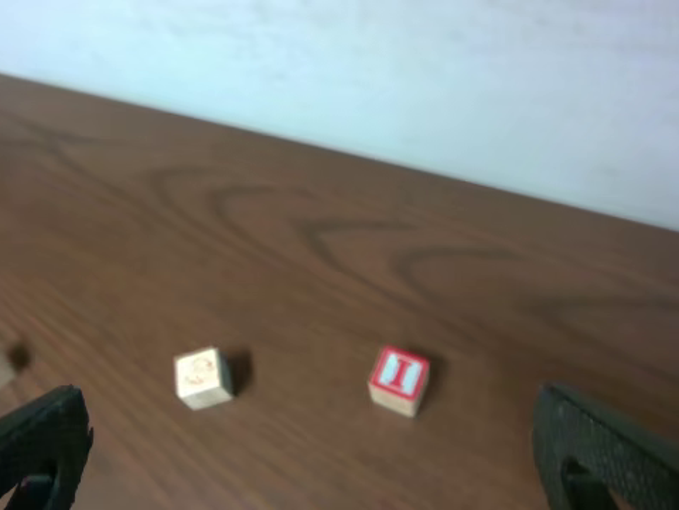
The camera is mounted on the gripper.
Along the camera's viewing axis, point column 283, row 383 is 33cm out.
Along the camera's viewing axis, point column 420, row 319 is 34cm out.
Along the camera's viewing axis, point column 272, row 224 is 42cm out.
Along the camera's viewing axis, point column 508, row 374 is 31cm out.
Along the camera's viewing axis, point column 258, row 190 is 45cm out.
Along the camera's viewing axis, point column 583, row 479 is 8cm out.
